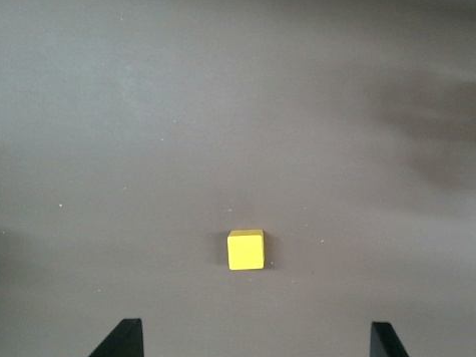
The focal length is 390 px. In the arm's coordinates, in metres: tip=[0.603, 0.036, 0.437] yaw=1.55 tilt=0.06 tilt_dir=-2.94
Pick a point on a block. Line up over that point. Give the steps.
Block: pixel (245, 243)
Spot straight below the gripper: (280, 213)
Error right in the image ≈ -0.050 m
Error up in the image ≈ -0.036 m
Image right, in the arm's axes = (cos(yaw), sin(yaw)) = (cos(1.55), sin(1.55)) = (0.021, 1.000)
Image up, in the arm's axes = (-sin(yaw), cos(yaw)) = (-1.000, 0.021)
Move = error right * image right + error up * image up = -0.050 * (0.021, 1.000) + (-0.036) * (-1.000, 0.021) = (0.035, -0.051) m
Goal = tip + move = (0.603, 0.036) + (0.035, -0.051) = (0.638, -0.015) m
Distance to move = sqrt(0.035^2 + (-0.051)^2) = 0.062 m
Lined up before the move (within 0.02 m)? 0.062 >= 0.02, so no
